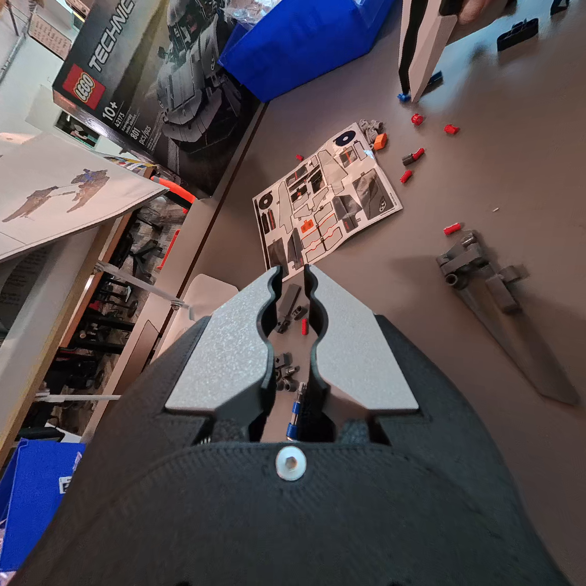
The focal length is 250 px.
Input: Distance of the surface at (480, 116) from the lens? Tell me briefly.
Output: The camera is 191 mm from the surface at (480, 116).
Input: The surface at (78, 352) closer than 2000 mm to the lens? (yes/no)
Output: No
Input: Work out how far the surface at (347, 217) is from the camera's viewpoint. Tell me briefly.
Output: 237 mm from the camera.
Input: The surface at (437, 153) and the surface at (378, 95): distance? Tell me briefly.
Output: Around 134 mm, point to point.
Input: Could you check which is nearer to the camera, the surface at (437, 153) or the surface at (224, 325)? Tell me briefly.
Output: The surface at (224, 325) is nearer.
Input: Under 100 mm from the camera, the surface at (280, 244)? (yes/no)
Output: No
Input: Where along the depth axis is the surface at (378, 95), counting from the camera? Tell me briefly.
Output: I'd say 278 mm.
